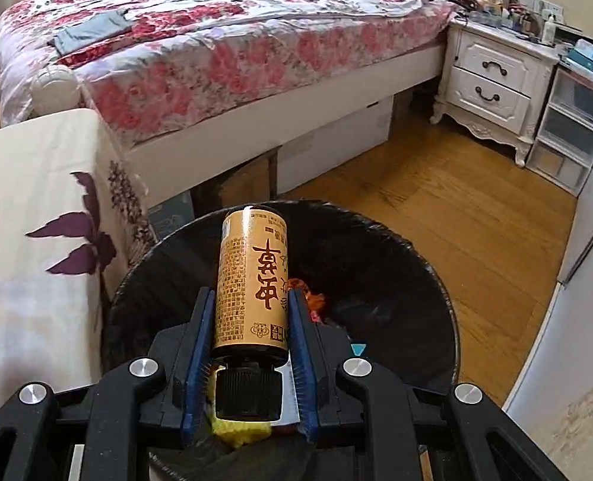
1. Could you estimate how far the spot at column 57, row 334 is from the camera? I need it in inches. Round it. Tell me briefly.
About 7 inches from the camera.
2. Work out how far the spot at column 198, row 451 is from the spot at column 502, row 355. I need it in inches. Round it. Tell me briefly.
~35 inches
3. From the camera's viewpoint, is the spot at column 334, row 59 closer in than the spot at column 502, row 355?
no
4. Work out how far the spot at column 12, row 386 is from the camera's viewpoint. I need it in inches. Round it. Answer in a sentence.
Its depth is about 5 inches.
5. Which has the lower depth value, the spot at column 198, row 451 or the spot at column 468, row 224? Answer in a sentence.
The spot at column 198, row 451 is closest.
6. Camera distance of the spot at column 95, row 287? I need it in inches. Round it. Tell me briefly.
Roughly 8 inches.
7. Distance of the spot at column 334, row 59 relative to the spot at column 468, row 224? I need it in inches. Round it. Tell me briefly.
About 28 inches, straight-line.
